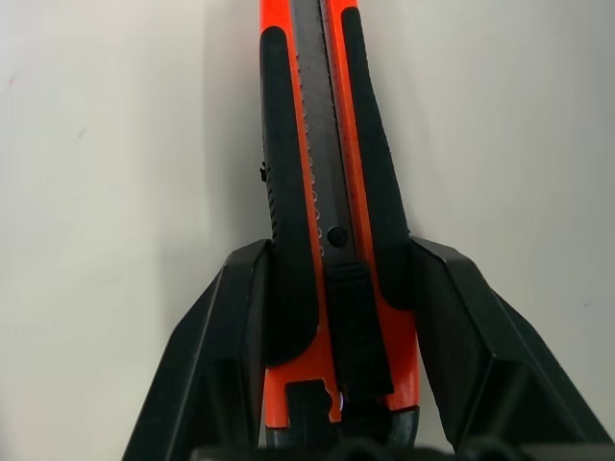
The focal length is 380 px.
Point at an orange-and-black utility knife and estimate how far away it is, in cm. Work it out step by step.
Pixel: (342, 375)
Edge pixels: (272, 223), (406, 221)
Apparent size = √((406 - 272)² + (223 - 221)²) = 134 px
True size ≈ 3.2 cm
Distance = focal length × true size / apparent size = 380 × 3.2 / 134 = 9.1 cm
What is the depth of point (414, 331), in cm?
8.6
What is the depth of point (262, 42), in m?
0.11
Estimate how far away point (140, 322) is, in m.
0.10
